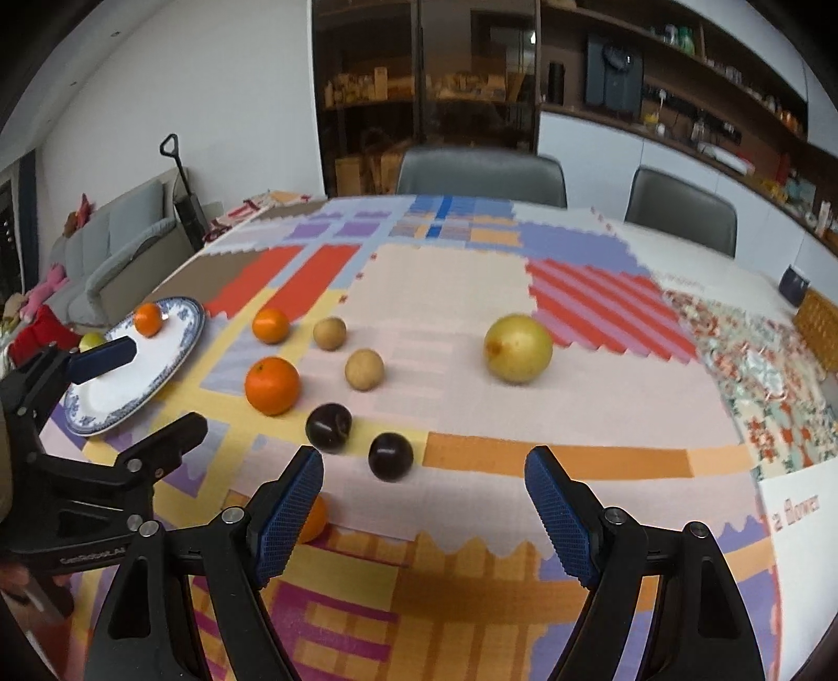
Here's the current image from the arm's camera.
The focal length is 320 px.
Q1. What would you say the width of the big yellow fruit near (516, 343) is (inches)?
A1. My estimate is 1.8 inches.

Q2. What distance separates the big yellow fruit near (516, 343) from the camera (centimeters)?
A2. The big yellow fruit near (516, 343) sits about 19.9 centimeters away.

